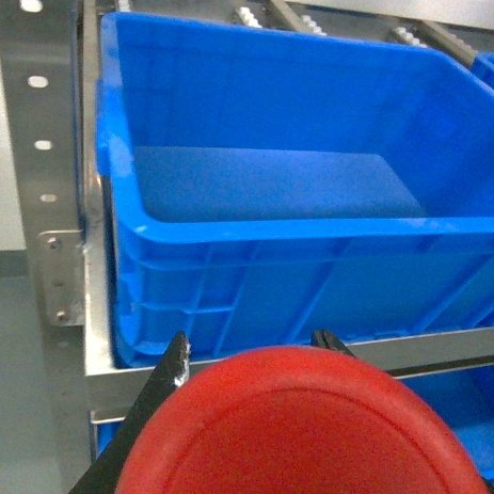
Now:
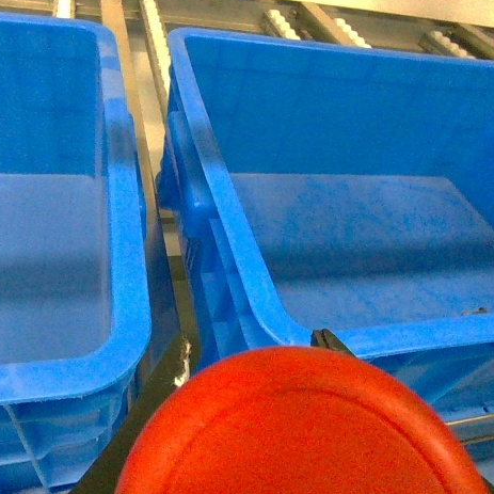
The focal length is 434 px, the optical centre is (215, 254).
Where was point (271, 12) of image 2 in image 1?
[241, 9]
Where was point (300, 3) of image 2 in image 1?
[269, 1]
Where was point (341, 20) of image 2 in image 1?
[307, 17]
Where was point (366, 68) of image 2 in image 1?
[287, 50]
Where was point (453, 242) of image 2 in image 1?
[376, 209]
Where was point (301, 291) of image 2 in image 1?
hidden
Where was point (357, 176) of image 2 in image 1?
[295, 151]
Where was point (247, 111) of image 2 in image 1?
[182, 88]
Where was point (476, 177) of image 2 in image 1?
[402, 152]
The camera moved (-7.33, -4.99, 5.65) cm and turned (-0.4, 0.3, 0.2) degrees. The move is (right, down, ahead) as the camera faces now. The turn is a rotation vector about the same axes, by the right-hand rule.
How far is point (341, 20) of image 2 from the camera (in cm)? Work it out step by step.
In image 1: (307, 17)
Lens distortion: small
With the camera's turn undone = (307, 17) rotated by (0.4, -0.3, -0.2) degrees = (304, 13)
Shift in x = 304 − 341 = -37 px
Pixels from centre = 304 − 215 = 89 px
Depth = (focal length × move right − pixels from centre × move ahead) ÷ shift = (434 × (-7.33) − 89 × 5.65) ÷ (-37) = (-3181.22 − 502.85) ÷ (-37) = -3684.07 ÷ (-37) = 99.6 cm
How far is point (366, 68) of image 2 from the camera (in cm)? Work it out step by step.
In image 1: (287, 50)
Lens distortion: small
With the camera's turn undone = (287, 50) rotated by (0.4, -0.3, -0.2) degrees = (284, 46)
Shift in x = 284 − 366 = -82 px
Pixels from centre = 284 − 215 = 69 px
Depth = (focal length × move right − pixels from centre × move ahead) ÷ shift = (434 × (-7.33) − 69 × 5.65) ÷ (-82) = (-3181.22 − 389.85) ÷ (-82) = -3571.07 ÷ (-82) = 43.5 cm
